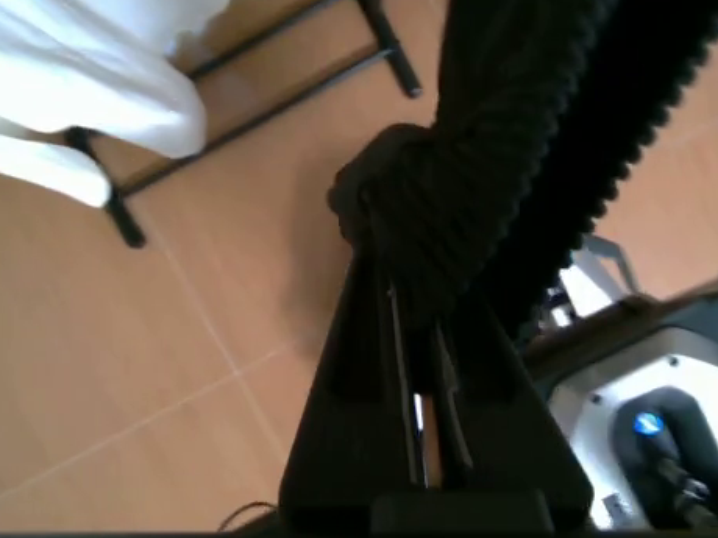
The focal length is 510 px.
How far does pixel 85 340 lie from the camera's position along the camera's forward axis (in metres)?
1.25

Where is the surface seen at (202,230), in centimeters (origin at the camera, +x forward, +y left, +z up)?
(123.3, 37.5, 9.3)

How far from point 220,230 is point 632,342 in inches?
40.27

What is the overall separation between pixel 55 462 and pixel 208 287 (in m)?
0.58

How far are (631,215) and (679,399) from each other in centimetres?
101.9

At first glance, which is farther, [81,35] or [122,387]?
[122,387]

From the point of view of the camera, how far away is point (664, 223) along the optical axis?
1247 millimetres

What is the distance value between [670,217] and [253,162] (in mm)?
1035

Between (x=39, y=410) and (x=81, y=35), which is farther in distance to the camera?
(x=39, y=410)

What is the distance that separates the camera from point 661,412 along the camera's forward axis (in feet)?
1.20

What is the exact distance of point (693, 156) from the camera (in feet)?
4.06

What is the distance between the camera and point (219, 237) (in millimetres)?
1233

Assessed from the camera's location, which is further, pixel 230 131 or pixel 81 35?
pixel 230 131

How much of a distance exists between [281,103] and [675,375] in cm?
106.2

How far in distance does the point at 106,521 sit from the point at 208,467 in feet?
0.98

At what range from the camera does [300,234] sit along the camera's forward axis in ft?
4.04

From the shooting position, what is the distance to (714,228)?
1.25 metres

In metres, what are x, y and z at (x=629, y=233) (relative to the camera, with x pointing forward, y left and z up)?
(1.247, -0.674, 0.089)

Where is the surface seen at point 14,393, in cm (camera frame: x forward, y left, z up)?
(125.5, 84.5, -30.8)

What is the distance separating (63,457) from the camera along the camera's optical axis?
4.133 ft

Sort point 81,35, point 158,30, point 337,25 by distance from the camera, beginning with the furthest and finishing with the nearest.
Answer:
1. point 337,25
2. point 158,30
3. point 81,35

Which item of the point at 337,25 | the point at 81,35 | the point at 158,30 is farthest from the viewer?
the point at 337,25

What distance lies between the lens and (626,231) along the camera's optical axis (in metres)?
1.25
